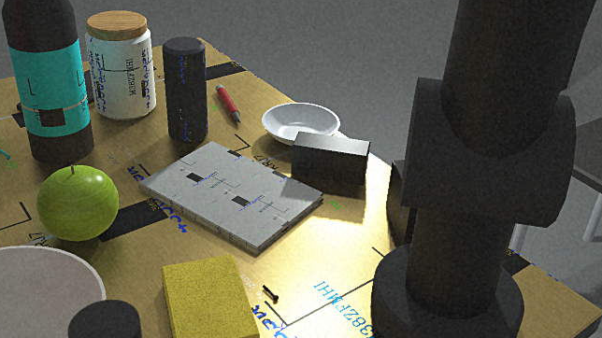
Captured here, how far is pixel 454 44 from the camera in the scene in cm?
41.7

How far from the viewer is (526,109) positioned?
0.411 metres

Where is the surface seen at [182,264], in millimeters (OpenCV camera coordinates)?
(-114, 92, 606)

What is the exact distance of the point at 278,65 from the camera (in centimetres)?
290.0

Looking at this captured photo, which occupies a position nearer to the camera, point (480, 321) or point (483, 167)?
point (483, 167)

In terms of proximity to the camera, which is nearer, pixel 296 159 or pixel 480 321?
pixel 480 321

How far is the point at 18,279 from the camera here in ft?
1.860

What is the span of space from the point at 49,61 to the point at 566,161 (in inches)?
21.94

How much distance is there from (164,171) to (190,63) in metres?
0.136

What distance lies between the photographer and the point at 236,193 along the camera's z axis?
0.730 meters

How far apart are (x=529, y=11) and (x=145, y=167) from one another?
1.794 feet

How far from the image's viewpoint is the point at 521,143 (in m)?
0.436

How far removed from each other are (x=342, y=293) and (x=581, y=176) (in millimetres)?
1008

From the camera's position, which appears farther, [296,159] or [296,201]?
[296,159]

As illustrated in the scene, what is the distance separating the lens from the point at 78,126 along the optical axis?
2.521 ft

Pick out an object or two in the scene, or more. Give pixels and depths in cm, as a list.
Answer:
- marker [228,103]: 90.9 cm
- block [330,158]: 75.9 cm
- can [185,89]: 78.5 cm
- book [233,195]: 72.7 cm

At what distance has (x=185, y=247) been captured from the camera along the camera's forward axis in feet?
2.174

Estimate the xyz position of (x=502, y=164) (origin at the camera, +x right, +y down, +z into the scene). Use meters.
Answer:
(0.146, -0.003, 0.445)
